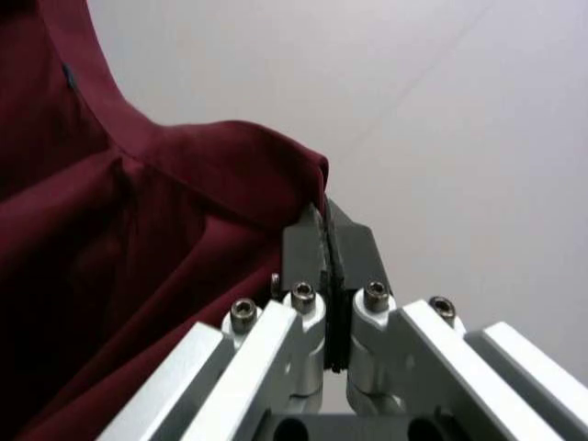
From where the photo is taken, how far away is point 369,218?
65.8 centimetres
